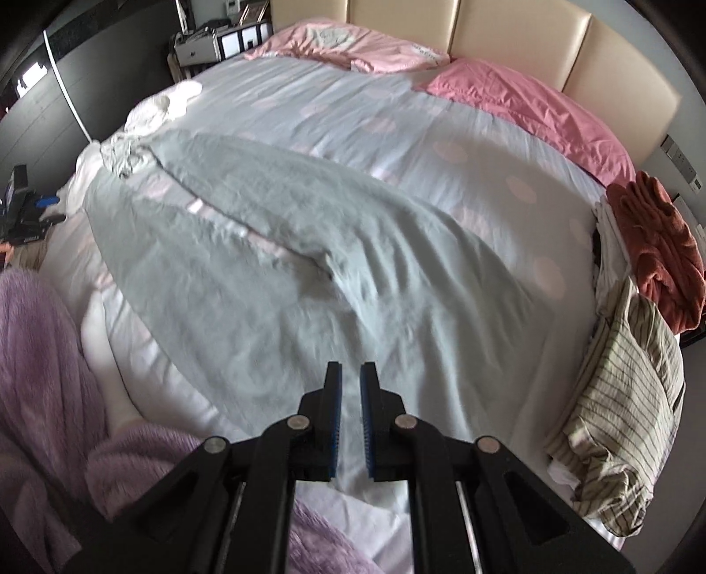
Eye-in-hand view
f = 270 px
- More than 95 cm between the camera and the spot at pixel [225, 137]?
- No.
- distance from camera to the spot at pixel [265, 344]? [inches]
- Around 10.6 in.
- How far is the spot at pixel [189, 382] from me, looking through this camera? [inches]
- The depth is 10.0 in.
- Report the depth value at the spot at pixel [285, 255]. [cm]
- Somewhere near 31.4 cm.
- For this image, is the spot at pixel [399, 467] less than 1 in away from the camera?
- No.
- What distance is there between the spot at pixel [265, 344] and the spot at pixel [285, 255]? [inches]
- It comes to 4.2 in.
